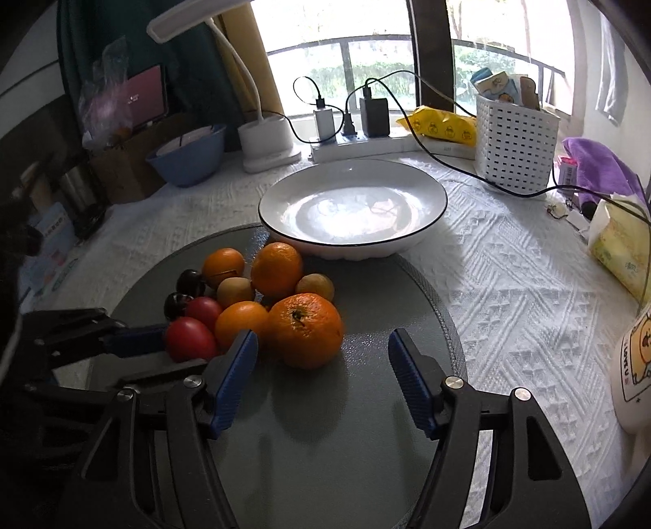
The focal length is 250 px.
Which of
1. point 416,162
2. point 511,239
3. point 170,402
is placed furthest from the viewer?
point 416,162

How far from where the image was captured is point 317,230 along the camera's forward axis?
0.224 meters

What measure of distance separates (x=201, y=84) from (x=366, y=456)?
653 millimetres

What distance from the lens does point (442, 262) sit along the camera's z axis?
18.4 centimetres

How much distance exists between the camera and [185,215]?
0.317 m

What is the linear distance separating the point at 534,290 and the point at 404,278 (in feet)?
0.364

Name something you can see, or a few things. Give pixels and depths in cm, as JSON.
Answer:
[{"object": "big stemmed orange", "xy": [305, 330], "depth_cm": 12.1}, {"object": "white plate", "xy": [354, 205], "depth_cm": 24.6}, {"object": "dark round mat", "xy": [366, 407], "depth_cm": 11.7}]

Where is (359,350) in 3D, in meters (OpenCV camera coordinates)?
(0.022, 0.051, 0.142)

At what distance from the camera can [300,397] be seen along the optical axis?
0.126m

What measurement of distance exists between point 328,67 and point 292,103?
44.0 centimetres

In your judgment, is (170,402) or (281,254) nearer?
(170,402)

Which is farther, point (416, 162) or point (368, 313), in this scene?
point (416, 162)

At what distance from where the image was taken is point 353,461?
0.096 metres

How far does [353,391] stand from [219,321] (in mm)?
88

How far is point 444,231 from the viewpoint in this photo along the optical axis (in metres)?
0.209

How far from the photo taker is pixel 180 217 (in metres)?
0.317

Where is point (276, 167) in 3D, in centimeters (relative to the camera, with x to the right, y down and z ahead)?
(-7.5, -16.3, 38.7)

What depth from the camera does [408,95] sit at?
145.9 cm
